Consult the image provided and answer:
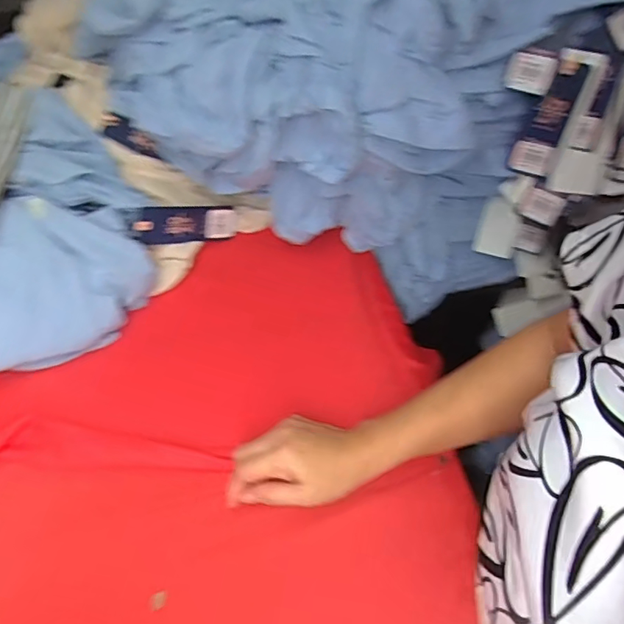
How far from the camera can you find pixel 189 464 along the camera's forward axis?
1.549ft

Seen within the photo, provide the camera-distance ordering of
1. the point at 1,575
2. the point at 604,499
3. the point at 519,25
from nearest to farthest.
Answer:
the point at 604,499
the point at 1,575
the point at 519,25

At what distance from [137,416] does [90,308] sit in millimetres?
119

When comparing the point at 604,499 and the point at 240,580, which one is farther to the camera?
the point at 240,580

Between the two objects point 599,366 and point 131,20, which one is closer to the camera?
point 599,366

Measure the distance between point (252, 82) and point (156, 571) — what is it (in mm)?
445

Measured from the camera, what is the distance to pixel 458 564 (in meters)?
0.43

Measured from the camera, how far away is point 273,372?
52.8cm

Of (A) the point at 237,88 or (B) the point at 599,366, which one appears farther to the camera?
(A) the point at 237,88

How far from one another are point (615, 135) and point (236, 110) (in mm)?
372

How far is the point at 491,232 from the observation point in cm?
67.2

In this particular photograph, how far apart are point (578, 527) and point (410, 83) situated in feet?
1.28

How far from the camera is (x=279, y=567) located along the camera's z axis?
43.9cm

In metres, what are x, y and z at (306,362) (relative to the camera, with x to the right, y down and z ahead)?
(-0.006, 0.052, 0.537)

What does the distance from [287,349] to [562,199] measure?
337mm

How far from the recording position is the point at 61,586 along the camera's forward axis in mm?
417

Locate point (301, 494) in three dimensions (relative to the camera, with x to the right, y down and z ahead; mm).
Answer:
(-9, 152, 428)

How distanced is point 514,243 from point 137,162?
486mm

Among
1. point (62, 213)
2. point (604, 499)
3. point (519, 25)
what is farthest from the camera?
point (62, 213)

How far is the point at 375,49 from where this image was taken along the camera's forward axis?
0.47m

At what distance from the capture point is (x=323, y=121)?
485mm

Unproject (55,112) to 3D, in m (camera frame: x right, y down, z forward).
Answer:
(-0.286, -0.223, 0.576)

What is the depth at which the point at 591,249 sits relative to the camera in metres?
0.37
